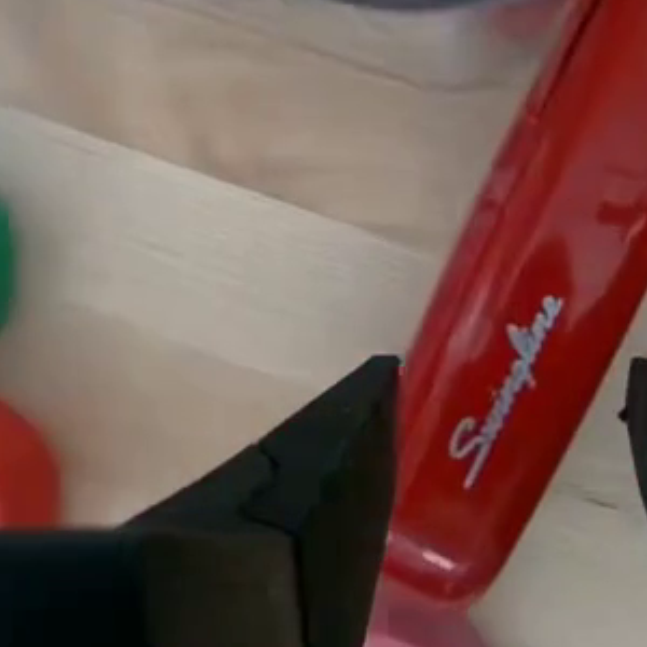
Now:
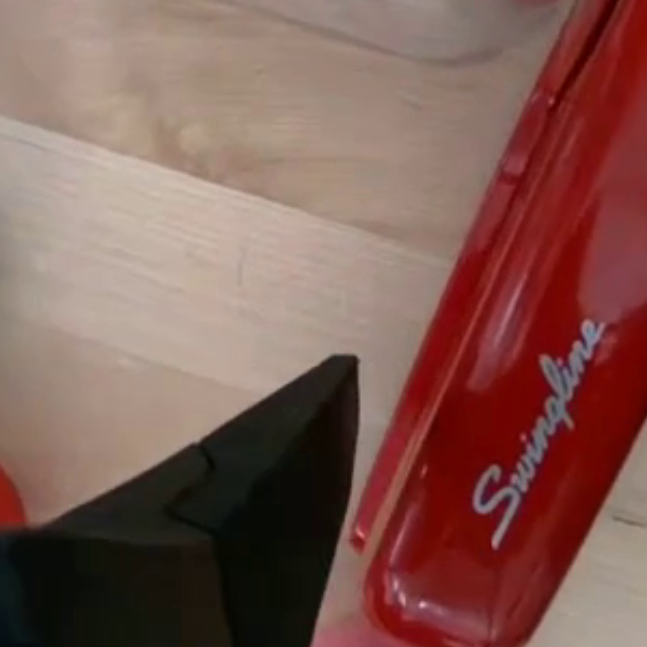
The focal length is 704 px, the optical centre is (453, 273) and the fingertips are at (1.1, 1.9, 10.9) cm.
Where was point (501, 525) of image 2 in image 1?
[472, 469]
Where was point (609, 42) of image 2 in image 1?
[575, 68]
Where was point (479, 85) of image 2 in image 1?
[473, 107]
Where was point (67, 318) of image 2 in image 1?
[106, 303]
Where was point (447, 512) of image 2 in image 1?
[428, 457]
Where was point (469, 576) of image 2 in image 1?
[444, 514]
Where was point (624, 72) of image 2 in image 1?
[582, 91]
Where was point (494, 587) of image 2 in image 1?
[465, 525]
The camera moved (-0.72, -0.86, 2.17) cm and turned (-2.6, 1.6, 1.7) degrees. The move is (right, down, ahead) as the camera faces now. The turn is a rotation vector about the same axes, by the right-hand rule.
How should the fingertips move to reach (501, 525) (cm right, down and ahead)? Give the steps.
Match in image 1: (472, 469)
Lens distortion: small
Corrected for the turn = (472, 469) rotated by (2.6, -1.6, -1.7) degrees = (457, 435)
Parallax in y = 435 - 525 = -90 px
Pixels from centre = 435 - 273 = 162 px
Depth = (focal length * move down - pixels from centre * move ahead) / parallax = (704 * (-0.86) - 162 * 2.17) / (-90) = (-605.44 - 351.54) / (-90) = -956.98 / (-90) = 10.6 cm
Right of the camera = (x - centre x) * depth / focal length = (501 - 453) * 10.6 / 704 = 0.7 cm
Down from the camera = (y - centre y) * depth / focal length = (525 - 273) * 10.6 / 704 = 3.8 cm
Offset = (right, down, depth) - fingertips = (0.7, 3.8, 10.6) - (1.1, 1.9, 10.9) = (-0.4, 1.9, -0.3) cm
Is that point where the fingertips would close? maybe
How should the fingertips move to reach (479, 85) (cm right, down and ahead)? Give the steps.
Match in image 1: (473, 107)
Lens distortion: small
Corrected for the turn = (473, 107) rotated by (2.6, -1.6, -1.7) degrees = (448, 73)
Parallax in x = 448 - 479 = -31 px
Pixels from centre = 448 - 453 = -5 px
Depth = (focal length * move right - pixels from centre * move ahead) / parallax = (704 * (-0.72) - (-5) * 2.17) / (-31) = (-506.88 - (-10.85)) / (-31) = -496.03 / (-31) = 16.0 cm
Right of the camera = (x - centre x) * depth / focal length = (479 - 453) * 16.0 / 704 = 0.6 cm
Down from the camera = (y - centre y) * depth / focal length = (85 - 273) * 16.0 / 704 = -4.3 cm
Offset = (right, down, depth) - fingertips = (0.6, -4.3, 16.0) - (1.1, 1.9, 10.9) = (-0.5, -6.2, 5.1) cm
Is that point where the fingertips would close? no
